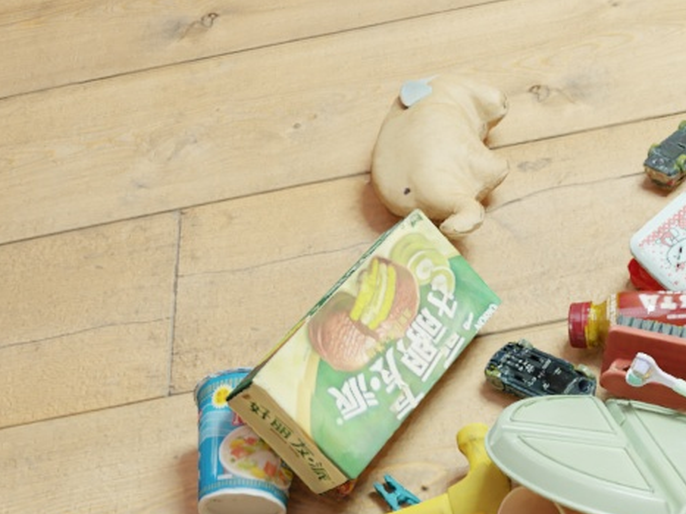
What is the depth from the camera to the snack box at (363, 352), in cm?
112.7
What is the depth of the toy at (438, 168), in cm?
131.0
